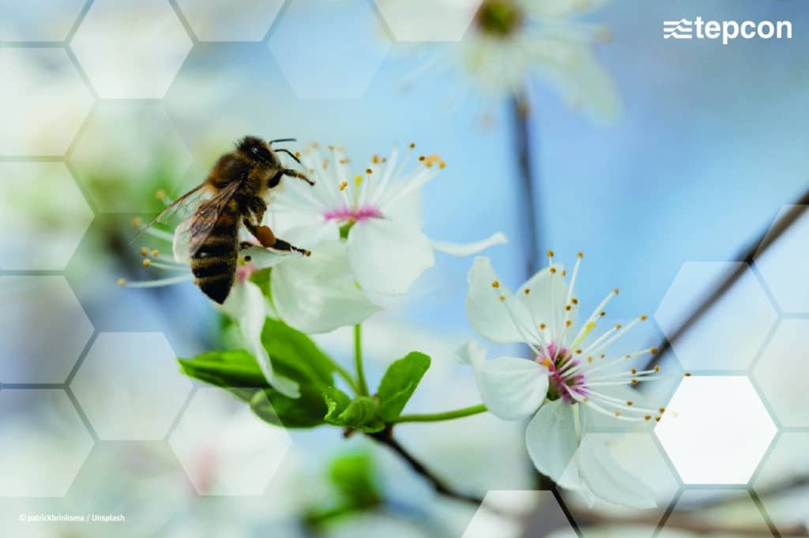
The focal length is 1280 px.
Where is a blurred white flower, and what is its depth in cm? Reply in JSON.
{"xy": [556, 378], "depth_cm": 10.8}
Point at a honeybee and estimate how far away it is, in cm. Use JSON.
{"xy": [230, 213], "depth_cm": 10.7}
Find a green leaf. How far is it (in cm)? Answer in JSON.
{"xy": [284, 363], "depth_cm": 10.6}
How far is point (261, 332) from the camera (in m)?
0.105
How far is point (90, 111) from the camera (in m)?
0.138
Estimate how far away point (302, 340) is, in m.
0.107
